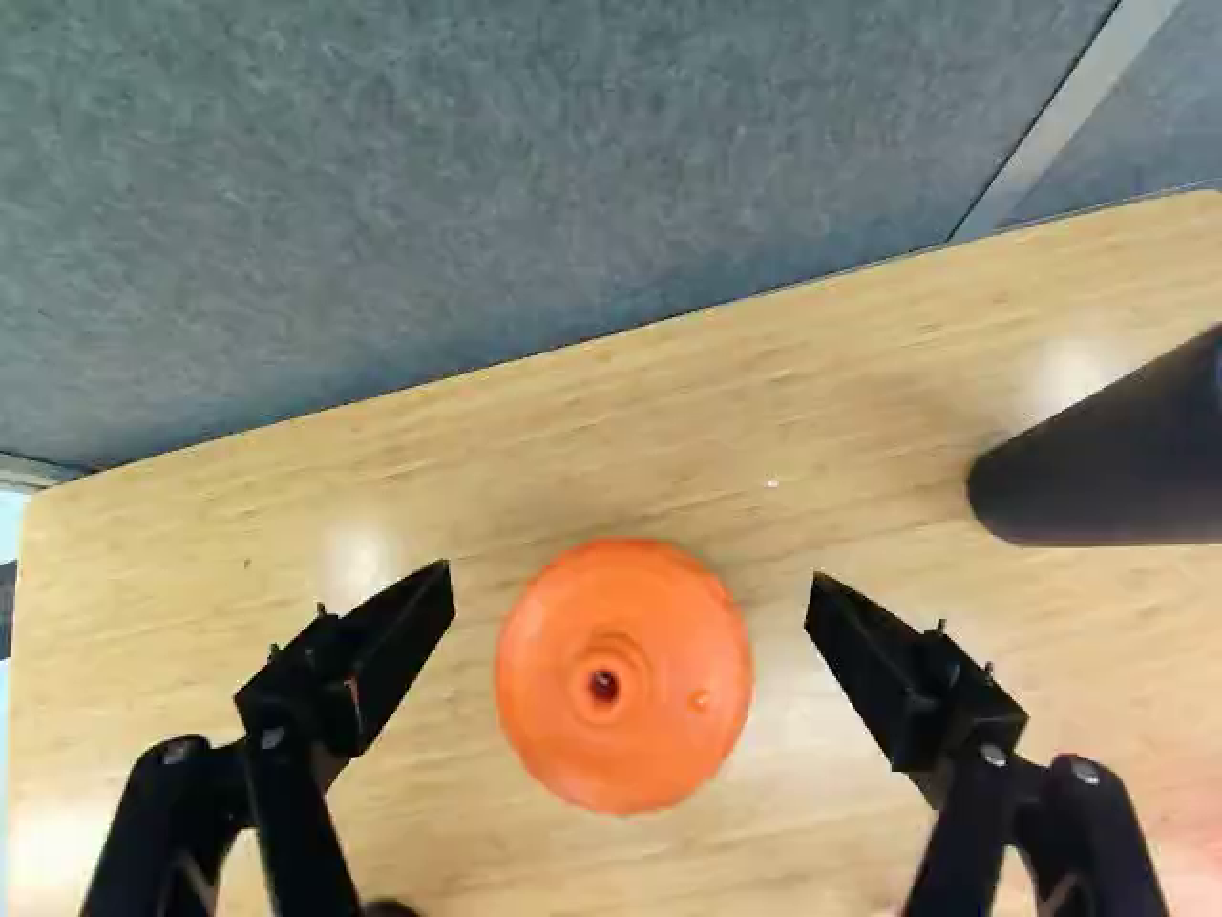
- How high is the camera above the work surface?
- Approx. 33.2 centimetres.
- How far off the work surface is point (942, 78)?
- Approx. 12.3 centimetres.
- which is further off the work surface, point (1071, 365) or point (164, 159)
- Point (164, 159).
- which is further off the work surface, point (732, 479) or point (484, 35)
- Point (484, 35).
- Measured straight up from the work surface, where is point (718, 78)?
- Approx. 15.5 centimetres.
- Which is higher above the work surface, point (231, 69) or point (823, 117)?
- Point (231, 69).
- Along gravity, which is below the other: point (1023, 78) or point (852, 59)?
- Point (1023, 78).
